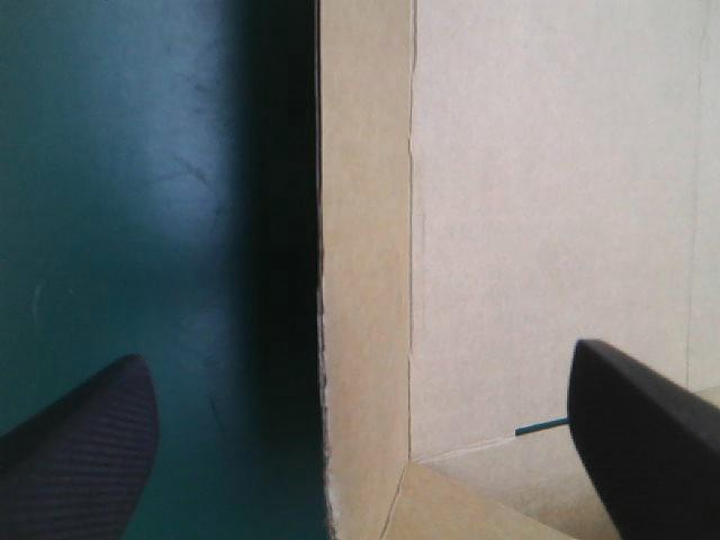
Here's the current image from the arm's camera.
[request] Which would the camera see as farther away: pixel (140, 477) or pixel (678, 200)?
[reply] Pixel (678, 200).
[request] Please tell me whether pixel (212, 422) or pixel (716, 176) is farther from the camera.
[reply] Pixel (716, 176).
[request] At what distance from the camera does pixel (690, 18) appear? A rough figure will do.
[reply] 304mm.
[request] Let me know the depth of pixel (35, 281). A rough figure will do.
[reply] 194mm.
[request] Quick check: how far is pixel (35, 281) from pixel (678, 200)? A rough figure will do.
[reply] 316mm.
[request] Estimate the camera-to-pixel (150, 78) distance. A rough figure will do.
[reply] 206mm.
